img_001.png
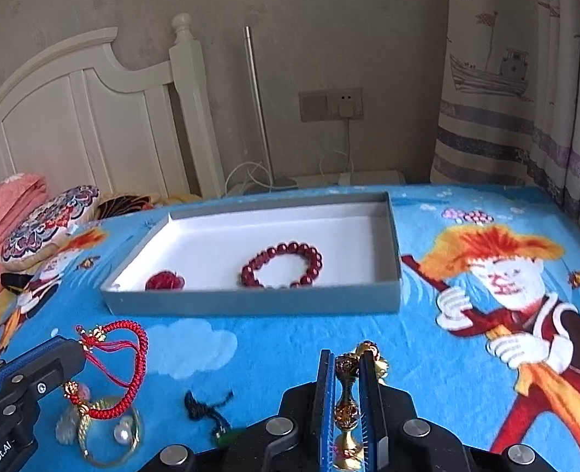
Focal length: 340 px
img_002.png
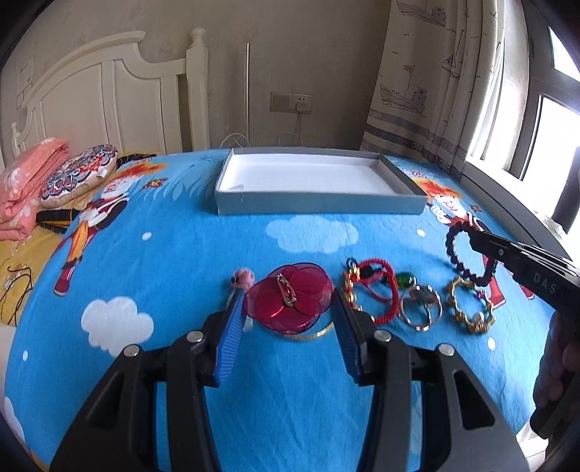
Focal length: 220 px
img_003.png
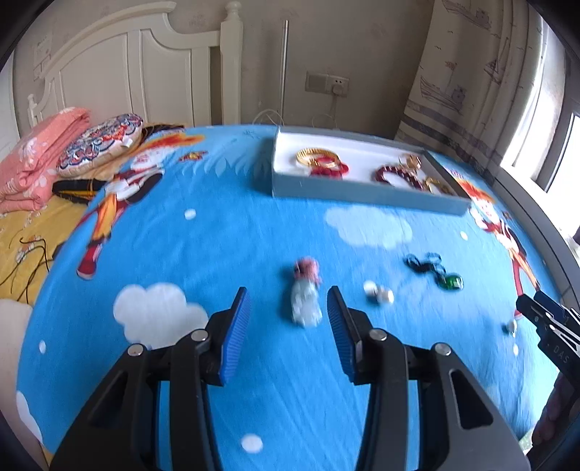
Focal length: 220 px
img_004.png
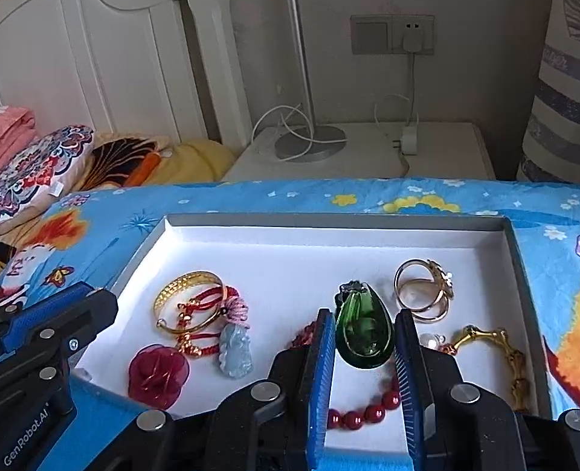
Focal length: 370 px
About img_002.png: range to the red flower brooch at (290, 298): 4.2 inches
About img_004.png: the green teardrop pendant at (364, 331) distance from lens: 4.9 inches
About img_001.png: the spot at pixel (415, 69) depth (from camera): 31.4 inches
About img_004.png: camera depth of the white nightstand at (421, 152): 26.3 inches
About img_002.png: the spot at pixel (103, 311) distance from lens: 5.7 inches
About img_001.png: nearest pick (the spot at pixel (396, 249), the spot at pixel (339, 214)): the spot at pixel (396, 249)
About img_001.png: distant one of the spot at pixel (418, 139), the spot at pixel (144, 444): the spot at pixel (418, 139)
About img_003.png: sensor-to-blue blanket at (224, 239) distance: 8.0 inches
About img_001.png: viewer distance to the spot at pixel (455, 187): 17.4 inches
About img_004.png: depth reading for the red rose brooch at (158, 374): 8.3 inches
